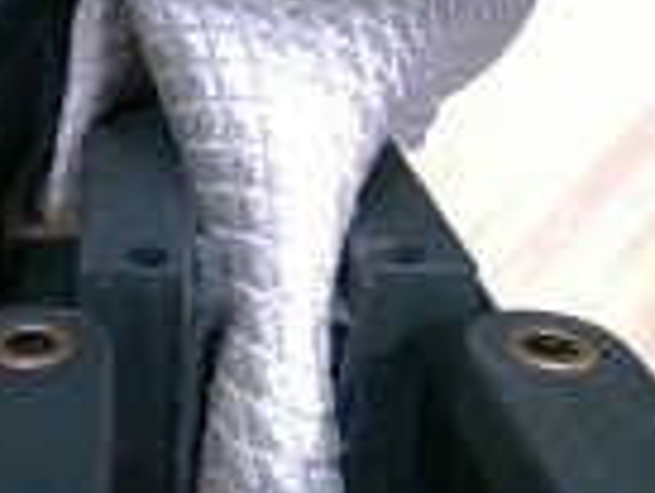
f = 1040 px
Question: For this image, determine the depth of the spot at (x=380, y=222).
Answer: 8.9 cm

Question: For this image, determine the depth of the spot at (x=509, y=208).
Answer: 23.3 cm

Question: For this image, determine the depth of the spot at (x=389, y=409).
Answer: 8.6 cm

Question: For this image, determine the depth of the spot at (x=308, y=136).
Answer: 8.9 cm

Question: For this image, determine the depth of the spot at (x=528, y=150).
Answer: 24.1 cm

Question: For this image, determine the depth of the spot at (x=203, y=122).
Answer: 8.9 cm

